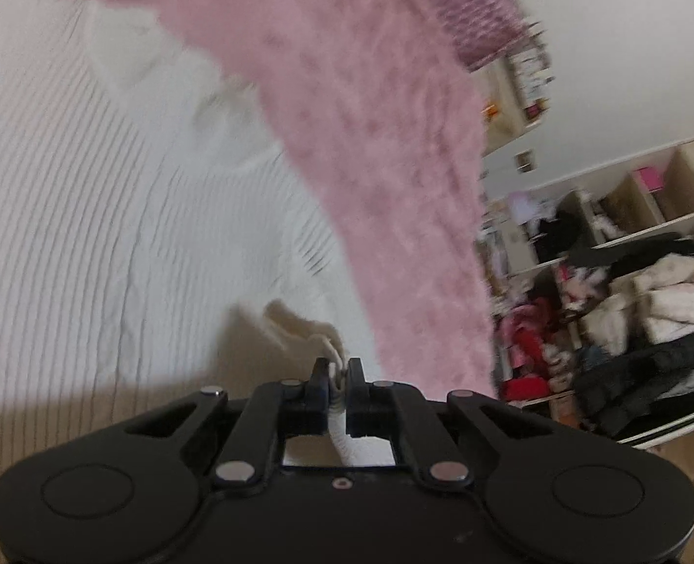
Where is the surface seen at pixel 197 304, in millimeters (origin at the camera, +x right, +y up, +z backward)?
(-75, -11, -172)

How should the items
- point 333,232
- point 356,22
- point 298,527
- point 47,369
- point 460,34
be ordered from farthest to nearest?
point 460,34, point 356,22, point 333,232, point 47,369, point 298,527

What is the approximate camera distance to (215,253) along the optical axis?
0.193 metres

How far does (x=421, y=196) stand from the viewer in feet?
2.099

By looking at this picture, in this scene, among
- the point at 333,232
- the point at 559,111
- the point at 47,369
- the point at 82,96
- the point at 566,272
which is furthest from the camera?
the point at 566,272

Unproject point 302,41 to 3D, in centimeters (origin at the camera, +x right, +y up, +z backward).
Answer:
(-5.6, 30.4, -38.9)

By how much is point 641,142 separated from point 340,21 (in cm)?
221.8

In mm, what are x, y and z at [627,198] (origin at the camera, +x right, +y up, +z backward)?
(1966, 579, -1954)

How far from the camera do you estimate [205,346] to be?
17.0 centimetres

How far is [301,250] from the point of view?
0.262 meters

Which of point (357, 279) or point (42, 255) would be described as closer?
point (42, 255)

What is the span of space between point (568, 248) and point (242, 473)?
243.7 centimetres

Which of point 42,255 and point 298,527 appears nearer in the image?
point 298,527

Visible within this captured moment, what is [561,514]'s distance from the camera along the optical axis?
1.71 inches

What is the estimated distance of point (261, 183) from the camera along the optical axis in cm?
24.4

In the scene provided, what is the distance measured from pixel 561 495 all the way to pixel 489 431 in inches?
1.04

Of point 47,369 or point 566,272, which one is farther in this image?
point 566,272

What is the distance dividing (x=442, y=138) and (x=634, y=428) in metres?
1.677

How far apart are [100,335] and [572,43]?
1.961 meters

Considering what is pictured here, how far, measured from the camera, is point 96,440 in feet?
0.194

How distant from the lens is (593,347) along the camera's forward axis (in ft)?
5.144

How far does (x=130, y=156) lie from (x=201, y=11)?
0.175 meters

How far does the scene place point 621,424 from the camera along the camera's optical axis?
4.217 feet
